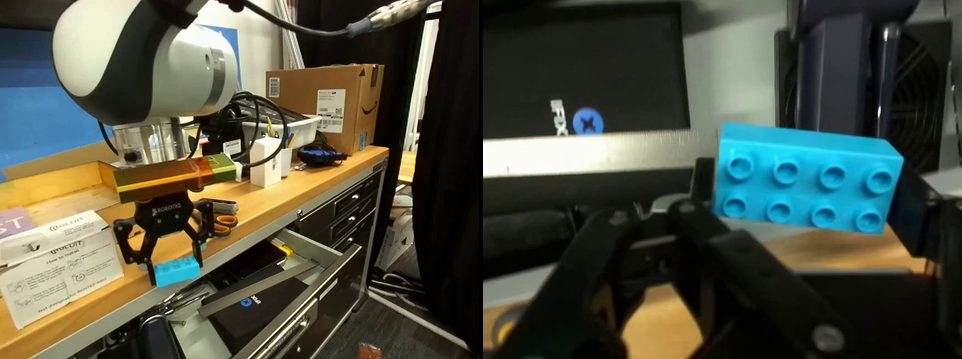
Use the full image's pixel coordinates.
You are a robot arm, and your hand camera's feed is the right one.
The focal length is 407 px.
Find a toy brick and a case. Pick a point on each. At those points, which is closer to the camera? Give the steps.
Toy brick: pixel (805, 182), depth ≈ 14.5 cm
Case: pixel (536, 59), depth ≈ 27.1 cm
Compare the depths: 14.5 < 27.1
Answer: toy brick
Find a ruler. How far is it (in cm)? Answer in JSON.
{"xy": [630, 152], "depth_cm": 28.3}
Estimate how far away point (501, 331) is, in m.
0.173
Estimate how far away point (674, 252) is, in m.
0.116
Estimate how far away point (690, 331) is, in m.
0.189
